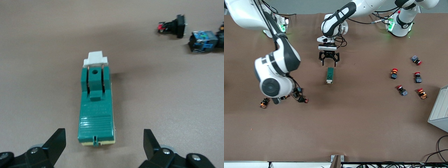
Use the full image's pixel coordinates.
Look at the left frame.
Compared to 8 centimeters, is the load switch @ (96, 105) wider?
no
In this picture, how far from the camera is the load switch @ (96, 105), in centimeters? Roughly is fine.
19 centimeters
